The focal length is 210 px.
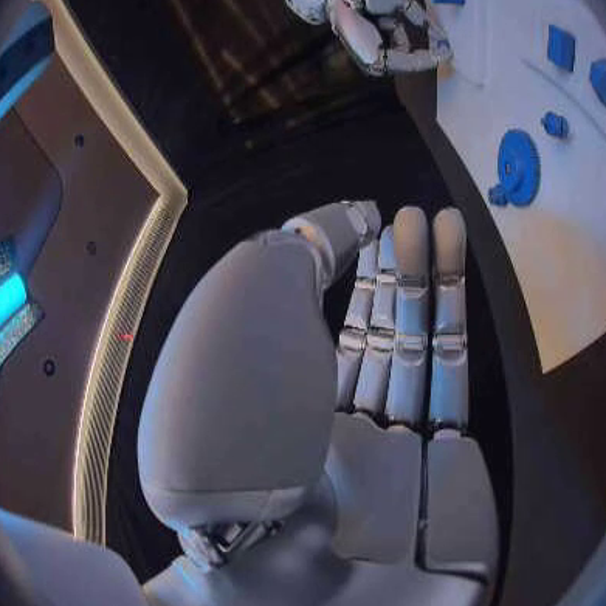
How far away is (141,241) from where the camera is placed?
1465mm

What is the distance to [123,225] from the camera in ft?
4.412

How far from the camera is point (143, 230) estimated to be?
150.5 cm

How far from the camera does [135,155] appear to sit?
141.8cm

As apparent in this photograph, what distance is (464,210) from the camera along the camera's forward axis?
0.299 m

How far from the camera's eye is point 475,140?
0.186 meters

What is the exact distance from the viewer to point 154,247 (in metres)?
1.556

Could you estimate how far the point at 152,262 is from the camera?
1531 millimetres
